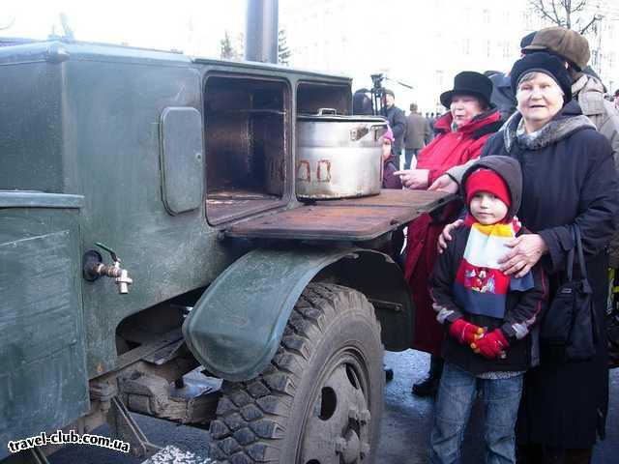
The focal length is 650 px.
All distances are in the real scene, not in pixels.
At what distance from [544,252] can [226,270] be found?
129 centimetres

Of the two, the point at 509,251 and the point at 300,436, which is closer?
the point at 300,436

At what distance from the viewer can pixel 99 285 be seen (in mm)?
1856

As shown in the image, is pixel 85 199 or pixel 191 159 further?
pixel 191 159

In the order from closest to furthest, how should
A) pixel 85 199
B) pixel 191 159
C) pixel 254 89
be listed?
pixel 85 199, pixel 191 159, pixel 254 89

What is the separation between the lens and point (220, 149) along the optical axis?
3314mm

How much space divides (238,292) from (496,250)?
3.75 feet

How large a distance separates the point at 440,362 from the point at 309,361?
2105 millimetres

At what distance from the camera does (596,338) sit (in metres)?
2.69

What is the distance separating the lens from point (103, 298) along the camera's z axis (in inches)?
73.7

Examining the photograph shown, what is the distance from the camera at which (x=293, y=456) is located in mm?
2145

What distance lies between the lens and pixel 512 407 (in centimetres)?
277

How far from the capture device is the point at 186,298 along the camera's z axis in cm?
269

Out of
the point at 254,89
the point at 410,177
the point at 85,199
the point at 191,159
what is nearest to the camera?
the point at 85,199

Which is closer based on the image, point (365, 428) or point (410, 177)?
point (365, 428)

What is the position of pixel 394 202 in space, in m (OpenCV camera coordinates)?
(0.39, -0.14, 2.99)

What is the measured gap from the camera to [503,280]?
2.64 meters

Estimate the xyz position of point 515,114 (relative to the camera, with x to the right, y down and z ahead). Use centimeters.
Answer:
(99, -56, 312)

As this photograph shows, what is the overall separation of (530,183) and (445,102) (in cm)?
138

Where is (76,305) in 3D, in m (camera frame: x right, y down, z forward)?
(-0.59, 0.19, 1.66)

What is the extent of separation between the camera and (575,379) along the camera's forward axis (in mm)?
2787

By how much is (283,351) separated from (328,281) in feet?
2.74

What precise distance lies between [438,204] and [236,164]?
1.04 meters
